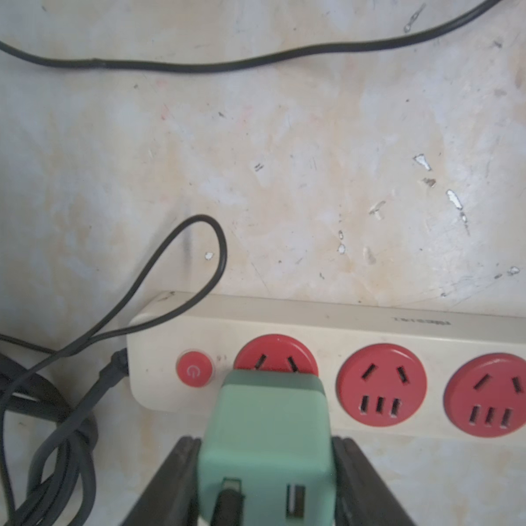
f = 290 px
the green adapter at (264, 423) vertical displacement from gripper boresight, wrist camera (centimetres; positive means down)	-1.2
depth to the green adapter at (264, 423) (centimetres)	8.8
